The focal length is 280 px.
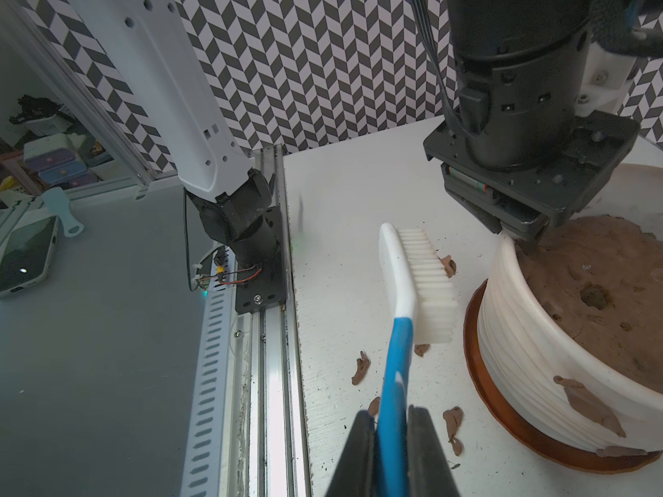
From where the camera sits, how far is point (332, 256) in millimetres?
428

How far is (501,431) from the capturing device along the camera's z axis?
0.254m

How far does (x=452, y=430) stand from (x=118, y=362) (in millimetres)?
416

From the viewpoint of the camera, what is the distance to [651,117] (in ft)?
1.441

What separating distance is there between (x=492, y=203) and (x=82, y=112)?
67.3cm

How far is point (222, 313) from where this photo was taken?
1.333 feet

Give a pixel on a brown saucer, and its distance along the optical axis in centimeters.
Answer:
[480,387], 27.1 centimeters

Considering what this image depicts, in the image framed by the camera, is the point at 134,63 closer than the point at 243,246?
Yes

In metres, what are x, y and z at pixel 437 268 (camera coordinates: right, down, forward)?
(0.049, 0.009, 0.121)

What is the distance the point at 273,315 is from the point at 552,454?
335 millimetres

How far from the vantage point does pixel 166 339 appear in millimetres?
400

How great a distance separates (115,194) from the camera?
24.88 inches

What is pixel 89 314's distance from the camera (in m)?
0.453

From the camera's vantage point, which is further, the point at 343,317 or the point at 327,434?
the point at 343,317

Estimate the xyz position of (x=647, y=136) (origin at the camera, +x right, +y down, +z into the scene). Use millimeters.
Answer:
(588, -197, 449)

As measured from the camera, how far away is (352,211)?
47.6cm

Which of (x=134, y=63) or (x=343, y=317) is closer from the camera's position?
(x=134, y=63)

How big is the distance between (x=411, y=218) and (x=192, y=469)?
401 millimetres
